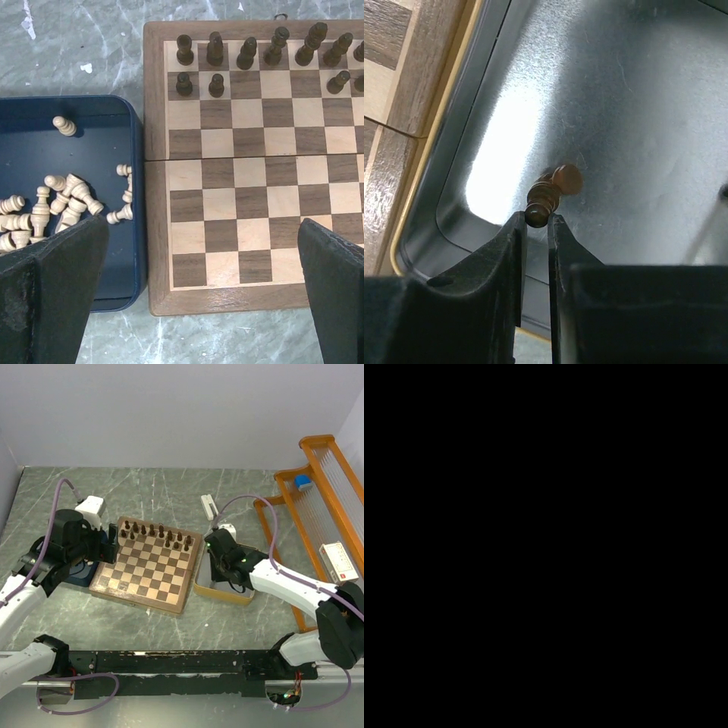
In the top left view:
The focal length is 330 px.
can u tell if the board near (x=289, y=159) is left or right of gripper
Right
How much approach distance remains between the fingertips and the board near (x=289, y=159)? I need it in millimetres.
140 millimetres
